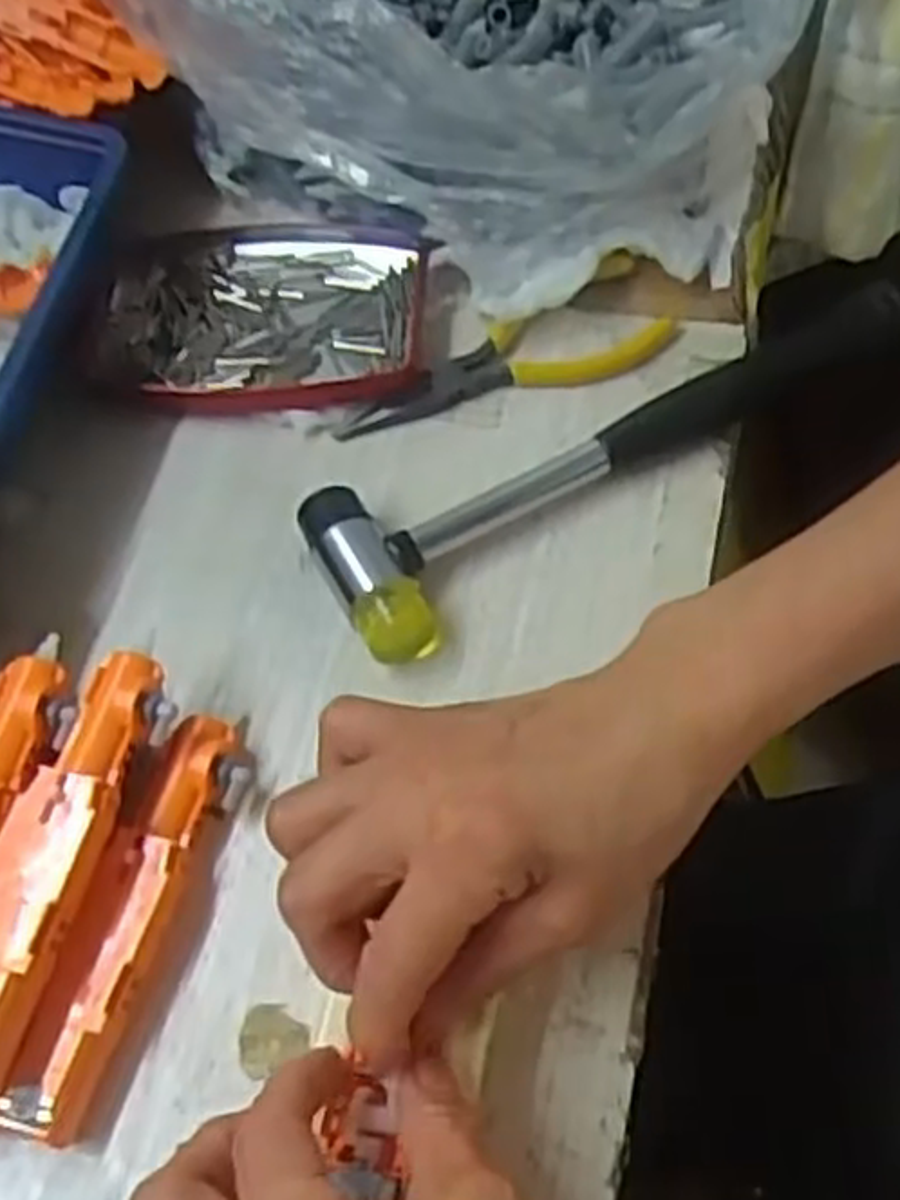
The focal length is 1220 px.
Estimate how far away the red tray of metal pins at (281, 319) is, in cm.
45.9
